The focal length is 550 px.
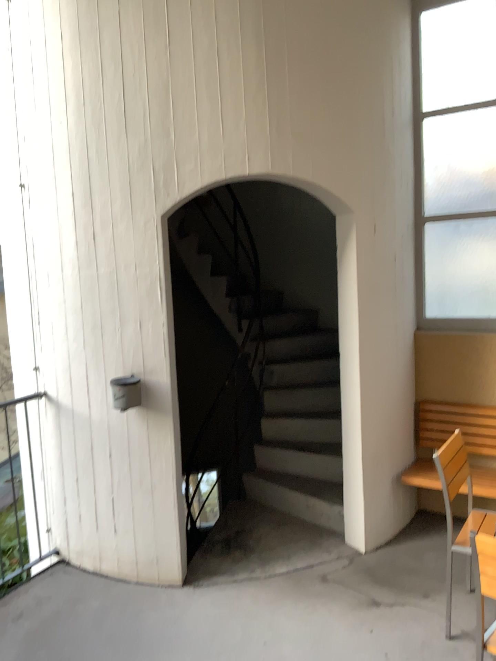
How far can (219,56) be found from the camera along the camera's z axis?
2.77 meters

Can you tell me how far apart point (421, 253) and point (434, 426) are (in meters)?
1.18

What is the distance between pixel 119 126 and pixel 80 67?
1.27ft

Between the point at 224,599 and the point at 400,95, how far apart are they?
10.5ft

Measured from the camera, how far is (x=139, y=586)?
3004 mm

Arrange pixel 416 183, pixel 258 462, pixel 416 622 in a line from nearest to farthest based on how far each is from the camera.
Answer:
pixel 416 622 < pixel 416 183 < pixel 258 462

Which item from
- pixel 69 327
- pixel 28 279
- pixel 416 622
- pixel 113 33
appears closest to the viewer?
pixel 416 622

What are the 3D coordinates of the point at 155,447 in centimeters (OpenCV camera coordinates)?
(-50, 67, 298)

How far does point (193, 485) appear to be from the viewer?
3.28 m

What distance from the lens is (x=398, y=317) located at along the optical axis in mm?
3617

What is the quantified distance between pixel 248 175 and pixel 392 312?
1.33 metres

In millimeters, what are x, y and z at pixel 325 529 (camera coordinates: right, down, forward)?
(506, 1327, 3557)

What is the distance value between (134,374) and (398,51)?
8.35 ft

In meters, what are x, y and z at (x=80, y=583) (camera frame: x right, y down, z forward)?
(-0.92, 1.43, 3.04)

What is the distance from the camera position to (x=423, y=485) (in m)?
3.21

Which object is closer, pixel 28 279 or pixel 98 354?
pixel 98 354

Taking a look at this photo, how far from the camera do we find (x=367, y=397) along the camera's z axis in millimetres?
3199

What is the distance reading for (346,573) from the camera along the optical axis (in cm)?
304

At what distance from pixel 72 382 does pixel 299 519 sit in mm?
1775

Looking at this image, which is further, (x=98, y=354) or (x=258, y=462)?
(x=258, y=462)

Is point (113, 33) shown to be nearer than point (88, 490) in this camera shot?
Yes

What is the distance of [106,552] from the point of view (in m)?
3.13

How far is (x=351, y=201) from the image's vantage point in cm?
312
